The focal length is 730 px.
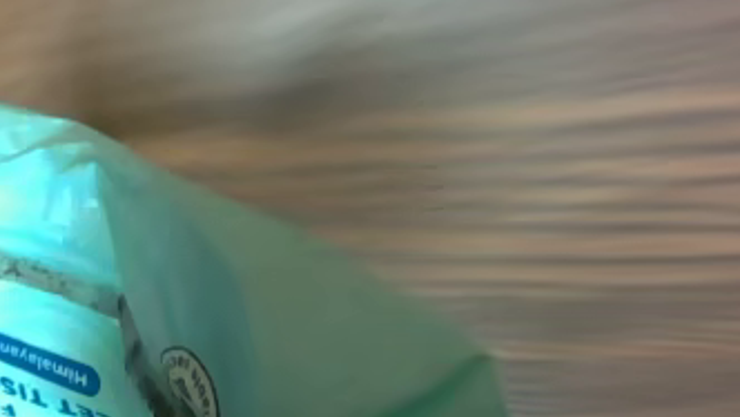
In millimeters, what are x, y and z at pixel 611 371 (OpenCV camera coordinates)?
(64, 44, 214)

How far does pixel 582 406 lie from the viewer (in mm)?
216

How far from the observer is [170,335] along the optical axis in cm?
7.6

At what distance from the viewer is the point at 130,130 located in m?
0.20

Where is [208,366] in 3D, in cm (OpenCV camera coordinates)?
(-1.7, 1.7, 7.4)

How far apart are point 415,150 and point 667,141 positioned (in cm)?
6.3

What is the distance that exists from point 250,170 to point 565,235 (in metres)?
0.09

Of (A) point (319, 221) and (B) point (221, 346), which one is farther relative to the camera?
(A) point (319, 221)

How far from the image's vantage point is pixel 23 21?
0.19 metres

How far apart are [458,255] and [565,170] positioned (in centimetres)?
3.6

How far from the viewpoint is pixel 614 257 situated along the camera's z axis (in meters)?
0.21

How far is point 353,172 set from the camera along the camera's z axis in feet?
0.67

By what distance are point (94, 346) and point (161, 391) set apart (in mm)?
14

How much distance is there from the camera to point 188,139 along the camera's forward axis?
201mm

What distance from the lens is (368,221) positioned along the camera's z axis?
0.674 feet

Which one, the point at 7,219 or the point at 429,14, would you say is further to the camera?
the point at 429,14

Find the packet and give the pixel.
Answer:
(130, 317)
